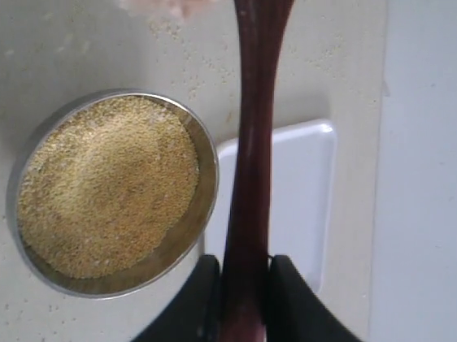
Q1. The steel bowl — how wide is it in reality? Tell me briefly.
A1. About 13.6 cm across.

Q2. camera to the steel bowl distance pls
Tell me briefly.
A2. It's 31.1 cm away.

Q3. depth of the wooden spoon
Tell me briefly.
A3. Somewhere near 10.7 cm.

